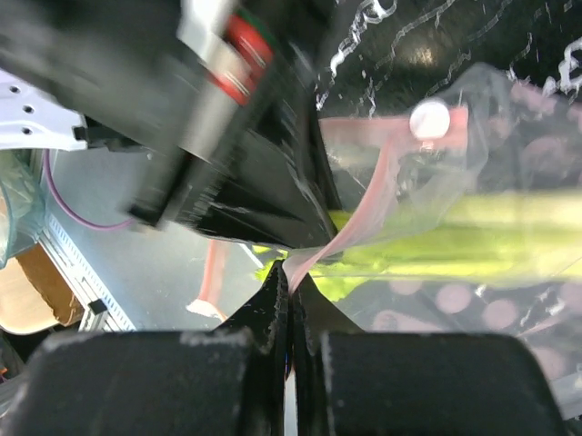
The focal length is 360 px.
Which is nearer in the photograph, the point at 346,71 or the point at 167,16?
the point at 167,16

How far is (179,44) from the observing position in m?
0.108

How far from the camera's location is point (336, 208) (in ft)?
0.610

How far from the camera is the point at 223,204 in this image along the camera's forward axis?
15.4cm

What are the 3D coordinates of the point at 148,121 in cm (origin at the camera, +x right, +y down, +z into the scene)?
(-4.8, -3.3, 11.7)

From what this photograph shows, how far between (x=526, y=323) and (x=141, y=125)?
334 millimetres

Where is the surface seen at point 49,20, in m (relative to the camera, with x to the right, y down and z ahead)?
(-0.073, -0.060, 0.105)

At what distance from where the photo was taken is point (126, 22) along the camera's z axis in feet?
0.351

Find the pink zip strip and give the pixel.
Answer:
(364, 213)

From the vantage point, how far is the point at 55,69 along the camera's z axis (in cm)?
11.3

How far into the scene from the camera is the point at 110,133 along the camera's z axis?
33.3cm

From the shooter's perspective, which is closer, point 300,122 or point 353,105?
point 300,122

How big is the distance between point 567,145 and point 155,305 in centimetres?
58.9

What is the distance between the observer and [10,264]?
1175mm

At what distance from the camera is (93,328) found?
0.719 m

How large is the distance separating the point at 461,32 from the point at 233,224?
9.82 inches

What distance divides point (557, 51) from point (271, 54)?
0.835ft

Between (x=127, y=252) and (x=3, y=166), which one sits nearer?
(x=127, y=252)
